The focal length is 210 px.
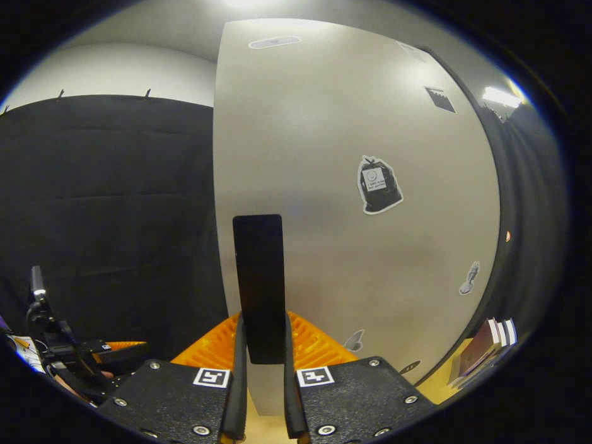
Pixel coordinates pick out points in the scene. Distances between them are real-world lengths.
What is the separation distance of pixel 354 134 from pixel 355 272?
0.12 m

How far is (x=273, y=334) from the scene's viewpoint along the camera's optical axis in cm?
12.1

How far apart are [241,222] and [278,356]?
0.12 metres

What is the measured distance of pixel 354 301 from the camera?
5.85 inches

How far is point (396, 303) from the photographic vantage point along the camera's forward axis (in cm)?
13.7

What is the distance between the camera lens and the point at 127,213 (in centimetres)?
43.8

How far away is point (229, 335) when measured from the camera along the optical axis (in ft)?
0.33

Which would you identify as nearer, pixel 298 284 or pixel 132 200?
pixel 298 284

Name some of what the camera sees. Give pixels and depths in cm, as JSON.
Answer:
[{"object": "door", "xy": [350, 152], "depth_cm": 14.8}]

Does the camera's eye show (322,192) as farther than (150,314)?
No

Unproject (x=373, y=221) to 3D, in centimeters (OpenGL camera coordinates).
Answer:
(5.9, 0.0, -14.4)

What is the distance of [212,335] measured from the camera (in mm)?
96

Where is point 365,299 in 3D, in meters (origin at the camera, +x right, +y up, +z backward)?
(0.058, -0.069, -0.146)

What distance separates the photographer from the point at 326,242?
0.495ft

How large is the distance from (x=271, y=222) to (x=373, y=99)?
0.501 feet

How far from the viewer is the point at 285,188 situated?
15.3 cm

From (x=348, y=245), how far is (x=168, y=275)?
0.60m

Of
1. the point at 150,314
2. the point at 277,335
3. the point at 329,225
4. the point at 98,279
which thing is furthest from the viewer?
the point at 150,314
